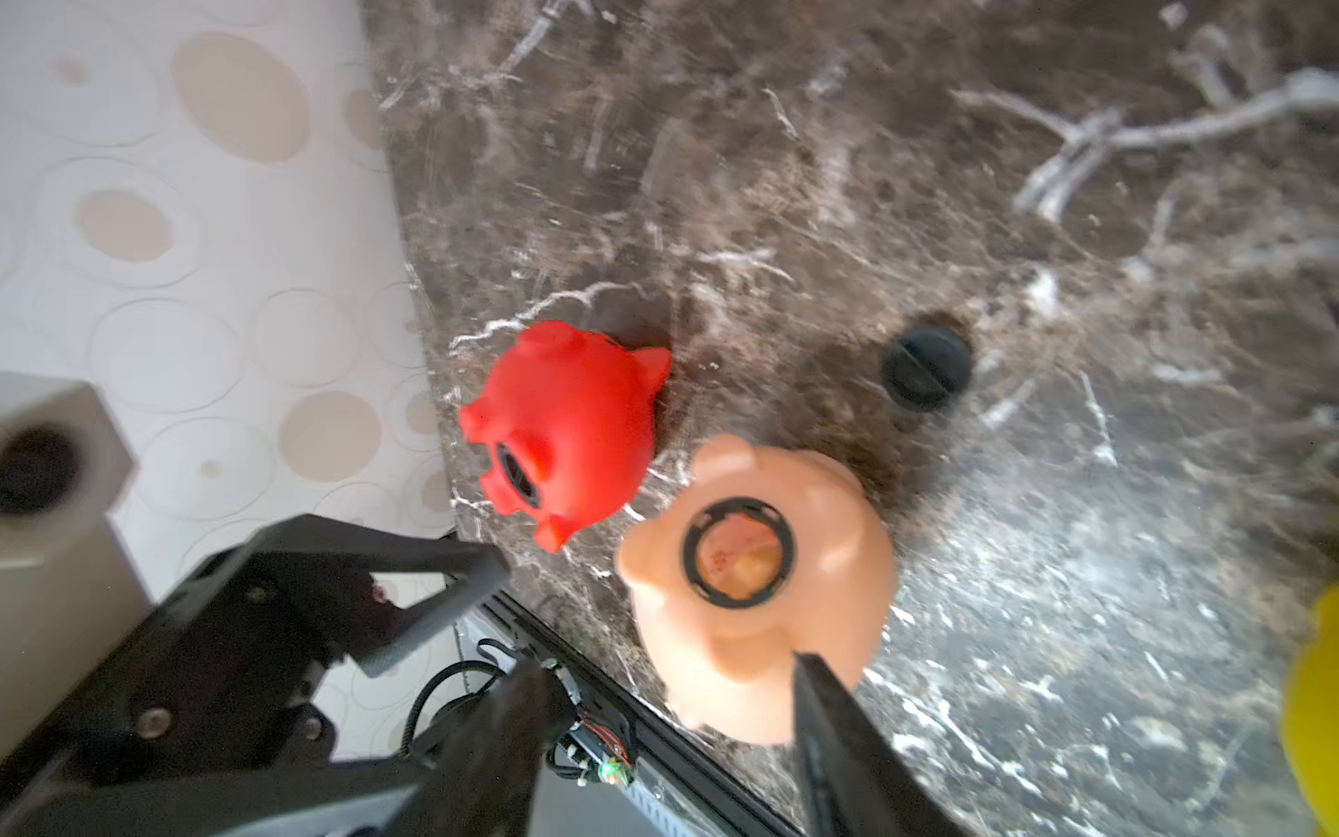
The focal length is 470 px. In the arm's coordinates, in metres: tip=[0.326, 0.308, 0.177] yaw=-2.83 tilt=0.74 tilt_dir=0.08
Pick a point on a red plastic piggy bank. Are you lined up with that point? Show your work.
Red plastic piggy bank: pixel (560, 413)
Spot straight below the gripper: (914, 445)
Error right in the picture ≈ -0.149 m
Error up in the picture ≈ 0.004 m
Picture right, in the arm's axes = (cos(yaw), sin(yaw)) = (cos(-2.83), sin(-2.83)) = (-0.952, -0.307)
Picture up, in the arm's axes = (-sin(yaw), cos(yaw)) = (0.307, -0.952)
Move = error right × picture right + error up × picture up = -0.149 × (-0.952, -0.307) + 0.004 × (0.307, -0.952) = (0.143, 0.042) m
Target = tip + move = (0.326, 0.308) + (0.143, 0.042) = (0.469, 0.350) m
Length of the move = √(0.143² + 0.042²) = 0.149 m
Lined up (within 0.02 m)? 0.149 ≥ 0.02, so no
